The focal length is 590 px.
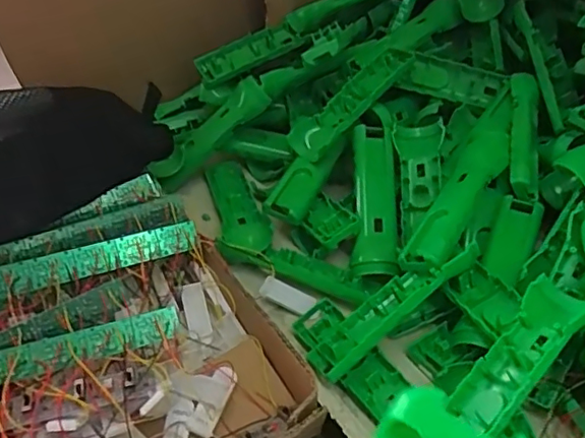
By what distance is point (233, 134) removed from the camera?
0.633 metres

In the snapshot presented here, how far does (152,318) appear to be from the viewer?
438 millimetres

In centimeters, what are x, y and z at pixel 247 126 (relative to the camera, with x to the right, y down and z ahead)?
(-4.8, -9.9, 64.1)

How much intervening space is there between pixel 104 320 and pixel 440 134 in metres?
0.355

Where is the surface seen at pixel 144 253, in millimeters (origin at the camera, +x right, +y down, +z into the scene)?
(-120, 28, 484)

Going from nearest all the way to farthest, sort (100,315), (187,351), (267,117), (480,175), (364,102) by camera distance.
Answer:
(100,315) → (187,351) → (480,175) → (364,102) → (267,117)

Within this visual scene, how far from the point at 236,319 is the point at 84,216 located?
151mm

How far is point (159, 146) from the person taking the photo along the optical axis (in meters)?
0.500

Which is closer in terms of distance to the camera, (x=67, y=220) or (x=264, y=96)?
(x=67, y=220)

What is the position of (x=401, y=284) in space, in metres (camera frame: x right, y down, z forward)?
(0.089, 0.053, 0.482)

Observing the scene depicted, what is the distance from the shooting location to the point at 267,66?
2.054 feet

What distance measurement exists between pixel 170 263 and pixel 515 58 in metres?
0.419

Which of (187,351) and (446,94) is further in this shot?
(446,94)

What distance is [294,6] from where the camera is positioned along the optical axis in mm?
660

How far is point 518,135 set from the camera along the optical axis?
1.835 ft

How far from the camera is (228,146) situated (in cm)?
63.1

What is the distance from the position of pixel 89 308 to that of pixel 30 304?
0.167 ft

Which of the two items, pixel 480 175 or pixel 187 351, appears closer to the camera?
pixel 187 351

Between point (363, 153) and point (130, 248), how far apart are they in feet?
0.773

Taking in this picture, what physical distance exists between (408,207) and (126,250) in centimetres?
26.4

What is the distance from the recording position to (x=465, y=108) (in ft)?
2.062

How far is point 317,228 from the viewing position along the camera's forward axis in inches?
21.78

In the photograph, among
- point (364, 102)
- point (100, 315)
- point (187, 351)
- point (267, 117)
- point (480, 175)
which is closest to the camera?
point (100, 315)
